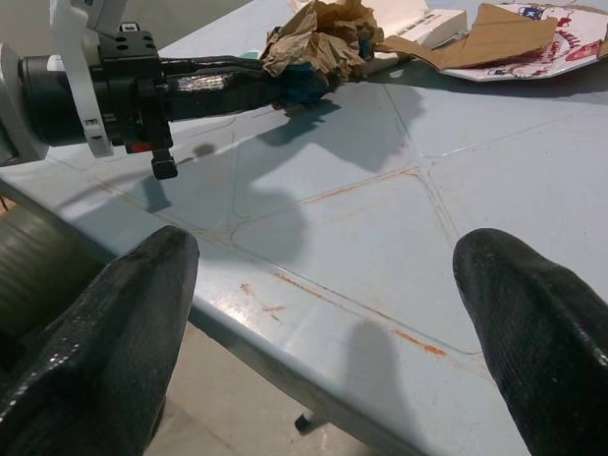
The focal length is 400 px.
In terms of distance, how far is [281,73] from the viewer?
0.781 feet

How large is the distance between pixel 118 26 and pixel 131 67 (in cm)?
1.9

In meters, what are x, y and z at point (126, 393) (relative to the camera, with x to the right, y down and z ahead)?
(-0.028, 0.026, 0.063)

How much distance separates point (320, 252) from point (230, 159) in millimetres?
102

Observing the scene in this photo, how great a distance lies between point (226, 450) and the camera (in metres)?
0.847

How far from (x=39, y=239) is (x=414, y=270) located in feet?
2.952

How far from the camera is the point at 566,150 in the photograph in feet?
0.614

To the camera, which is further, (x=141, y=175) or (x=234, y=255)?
(x=141, y=175)

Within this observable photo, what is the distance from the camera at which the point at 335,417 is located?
138 mm

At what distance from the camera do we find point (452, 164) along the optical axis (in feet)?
0.649

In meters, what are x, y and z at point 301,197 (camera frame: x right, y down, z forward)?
(-0.002, -0.016, 0.206)

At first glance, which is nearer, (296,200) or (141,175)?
(296,200)

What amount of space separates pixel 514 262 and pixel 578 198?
0.116 metres

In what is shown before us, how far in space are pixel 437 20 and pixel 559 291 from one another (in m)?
0.287

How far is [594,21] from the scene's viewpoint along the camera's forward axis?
245mm

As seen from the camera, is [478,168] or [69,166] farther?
[69,166]

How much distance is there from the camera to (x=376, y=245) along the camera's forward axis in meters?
0.172

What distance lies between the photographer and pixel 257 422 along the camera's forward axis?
86.7cm

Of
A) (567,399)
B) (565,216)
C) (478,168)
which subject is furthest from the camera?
(478,168)

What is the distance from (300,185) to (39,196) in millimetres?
185

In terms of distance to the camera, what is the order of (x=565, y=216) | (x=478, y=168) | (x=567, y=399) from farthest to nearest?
(x=478, y=168) > (x=565, y=216) > (x=567, y=399)

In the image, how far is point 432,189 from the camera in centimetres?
18.8

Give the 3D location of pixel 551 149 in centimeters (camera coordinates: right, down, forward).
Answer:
(11.9, -3.7, 19.0)
